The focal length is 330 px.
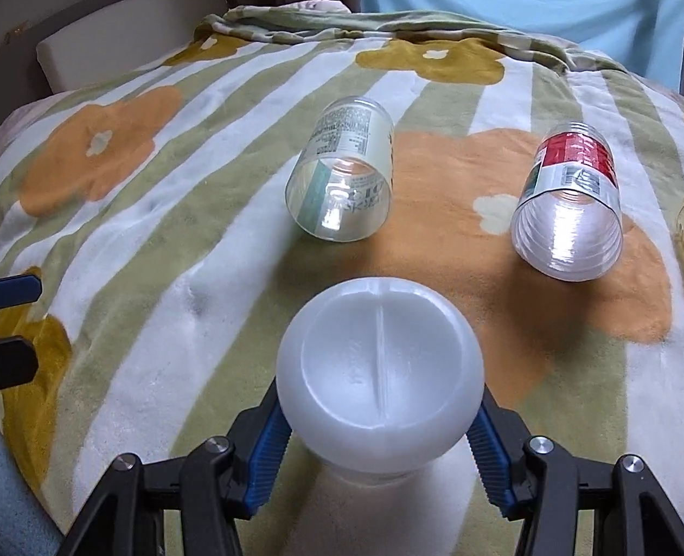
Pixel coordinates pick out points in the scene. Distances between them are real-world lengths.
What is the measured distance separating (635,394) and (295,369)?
169mm

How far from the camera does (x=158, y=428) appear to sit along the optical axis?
0.148m

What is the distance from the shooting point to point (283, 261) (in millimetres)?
209

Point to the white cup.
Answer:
(379,384)

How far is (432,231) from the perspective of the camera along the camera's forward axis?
21.0 cm

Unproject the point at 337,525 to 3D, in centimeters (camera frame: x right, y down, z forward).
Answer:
(-0.5, 10.4, 11.2)

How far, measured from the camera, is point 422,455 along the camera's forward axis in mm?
72

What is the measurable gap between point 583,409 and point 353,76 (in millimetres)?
477

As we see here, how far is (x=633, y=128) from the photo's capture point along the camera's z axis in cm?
27.3

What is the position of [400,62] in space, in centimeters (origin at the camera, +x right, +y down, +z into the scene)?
(8.3, -34.5, 44.5)

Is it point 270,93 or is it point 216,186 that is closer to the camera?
point 216,186

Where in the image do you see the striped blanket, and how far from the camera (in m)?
(170,273), 0.220 m

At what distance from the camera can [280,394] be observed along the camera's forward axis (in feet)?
0.291

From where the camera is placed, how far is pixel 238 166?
30.3 cm

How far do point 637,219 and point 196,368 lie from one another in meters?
0.341

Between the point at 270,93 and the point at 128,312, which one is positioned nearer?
the point at 128,312

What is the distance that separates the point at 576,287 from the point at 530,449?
140 mm

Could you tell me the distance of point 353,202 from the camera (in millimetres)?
189

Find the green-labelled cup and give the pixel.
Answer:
[342,181]
